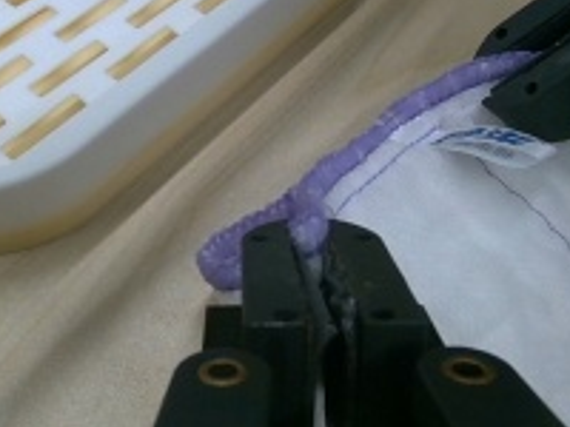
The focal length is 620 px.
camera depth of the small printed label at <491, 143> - 13.5 cm
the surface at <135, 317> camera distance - 12.7 cm
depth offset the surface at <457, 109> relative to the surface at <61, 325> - 2.2 cm
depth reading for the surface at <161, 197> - 14.3 cm
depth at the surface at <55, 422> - 11.4 cm
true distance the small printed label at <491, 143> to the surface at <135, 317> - 8.4 cm
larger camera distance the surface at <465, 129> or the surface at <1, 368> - The surface at <465, 129>
